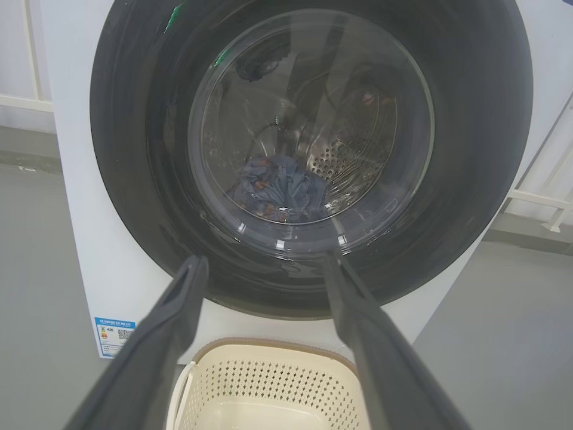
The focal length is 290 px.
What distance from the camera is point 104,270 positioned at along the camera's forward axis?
406mm

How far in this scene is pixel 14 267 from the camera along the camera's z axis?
0.641m

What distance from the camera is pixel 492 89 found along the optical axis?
0.934 ft

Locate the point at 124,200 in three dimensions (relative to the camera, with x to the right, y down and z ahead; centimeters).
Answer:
(-18.1, -1.6, 31.5)

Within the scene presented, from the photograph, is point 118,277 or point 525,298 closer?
point 118,277

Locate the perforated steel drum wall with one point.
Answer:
(346, 156)

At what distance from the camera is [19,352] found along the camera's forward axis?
0.493 meters

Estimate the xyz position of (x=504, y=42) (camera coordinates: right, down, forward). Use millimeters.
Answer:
(198, -157, 259)

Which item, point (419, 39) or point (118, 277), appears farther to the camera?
point (118, 277)

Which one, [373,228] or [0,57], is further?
[0,57]

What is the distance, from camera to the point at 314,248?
42.2 centimetres

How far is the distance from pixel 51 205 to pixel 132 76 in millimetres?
827

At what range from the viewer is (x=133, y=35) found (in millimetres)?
237

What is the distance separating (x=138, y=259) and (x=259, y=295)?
17.5cm

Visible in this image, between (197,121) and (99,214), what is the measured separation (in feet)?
0.584

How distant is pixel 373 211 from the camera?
0.413m

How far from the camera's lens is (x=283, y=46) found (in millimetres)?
298

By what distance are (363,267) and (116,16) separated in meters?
0.386
